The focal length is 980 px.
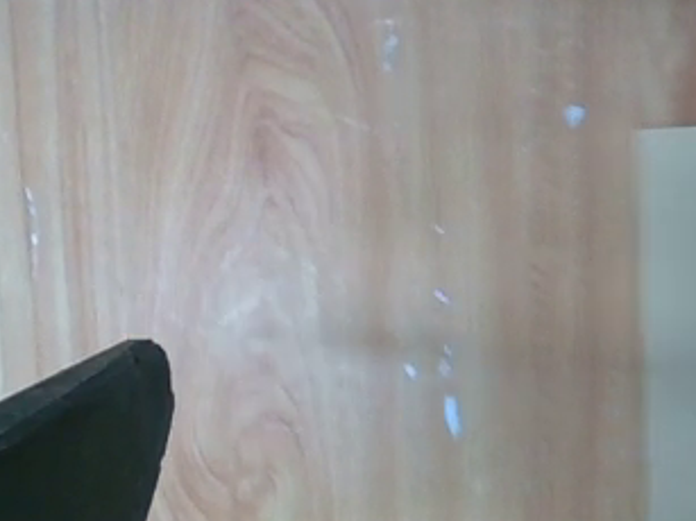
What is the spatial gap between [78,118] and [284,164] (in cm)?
4.6

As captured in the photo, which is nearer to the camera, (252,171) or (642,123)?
(642,123)

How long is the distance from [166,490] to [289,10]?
0.113 meters

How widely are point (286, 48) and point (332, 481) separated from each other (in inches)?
3.79

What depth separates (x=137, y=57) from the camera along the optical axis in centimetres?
21.3

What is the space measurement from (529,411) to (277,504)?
0.063 metres

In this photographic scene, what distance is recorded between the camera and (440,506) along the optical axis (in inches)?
8.62

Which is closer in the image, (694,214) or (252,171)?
(694,214)

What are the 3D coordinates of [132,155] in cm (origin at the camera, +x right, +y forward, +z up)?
(-4.5, 21.8, 2.3)

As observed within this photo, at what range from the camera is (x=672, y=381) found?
0.201 metres

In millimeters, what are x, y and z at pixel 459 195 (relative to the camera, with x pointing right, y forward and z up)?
(24, 203, 14)

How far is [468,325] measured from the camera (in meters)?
0.208

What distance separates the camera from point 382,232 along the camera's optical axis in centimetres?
20.9

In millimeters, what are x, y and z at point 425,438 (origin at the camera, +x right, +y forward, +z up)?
(18, 216, -40)

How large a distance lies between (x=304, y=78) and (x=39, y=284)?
0.077 metres

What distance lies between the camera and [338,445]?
221 millimetres

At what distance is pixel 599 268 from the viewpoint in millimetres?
199

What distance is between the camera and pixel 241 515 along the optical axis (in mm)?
231

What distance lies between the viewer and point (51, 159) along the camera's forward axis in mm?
222

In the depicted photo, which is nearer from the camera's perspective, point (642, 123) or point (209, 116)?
point (642, 123)

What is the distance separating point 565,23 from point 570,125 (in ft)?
0.067
